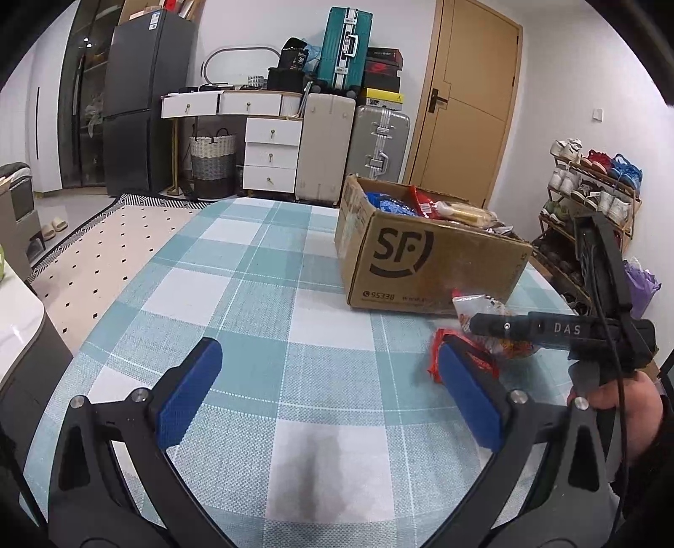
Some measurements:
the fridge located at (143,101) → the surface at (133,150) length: 16.8 in.
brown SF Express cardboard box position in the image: (426,257)
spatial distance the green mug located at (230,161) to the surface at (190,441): Not in view.
